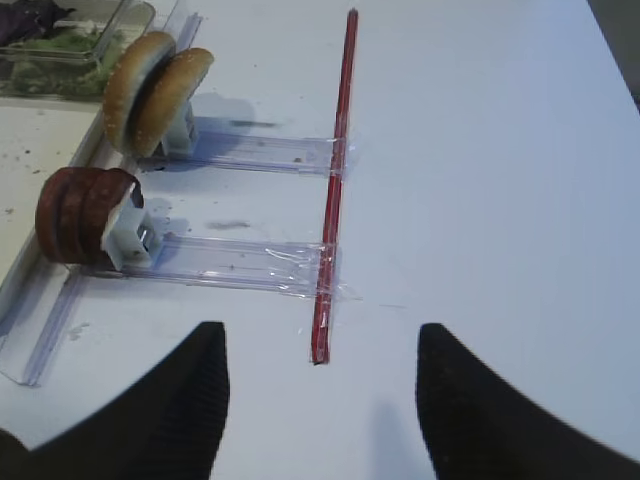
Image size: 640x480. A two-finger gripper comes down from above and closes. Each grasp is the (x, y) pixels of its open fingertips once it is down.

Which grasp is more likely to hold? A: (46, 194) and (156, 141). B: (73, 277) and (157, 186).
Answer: B

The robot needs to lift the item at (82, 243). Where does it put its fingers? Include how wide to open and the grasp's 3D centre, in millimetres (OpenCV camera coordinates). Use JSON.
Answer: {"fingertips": [[24, 257], [163, 194]], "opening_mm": 90, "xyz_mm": [-144, 0, 315]}

